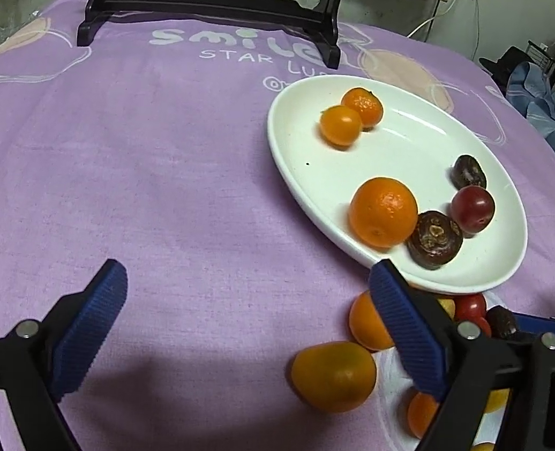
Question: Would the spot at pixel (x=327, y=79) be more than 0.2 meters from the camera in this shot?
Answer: Yes.

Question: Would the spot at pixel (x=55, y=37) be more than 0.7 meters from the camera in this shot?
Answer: No.

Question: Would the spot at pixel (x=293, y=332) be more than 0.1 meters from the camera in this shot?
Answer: Yes.

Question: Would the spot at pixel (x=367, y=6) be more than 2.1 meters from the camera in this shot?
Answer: No.

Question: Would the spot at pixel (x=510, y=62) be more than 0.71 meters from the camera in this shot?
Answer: Yes.

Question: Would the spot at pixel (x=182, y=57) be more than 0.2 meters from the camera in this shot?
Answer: Yes.

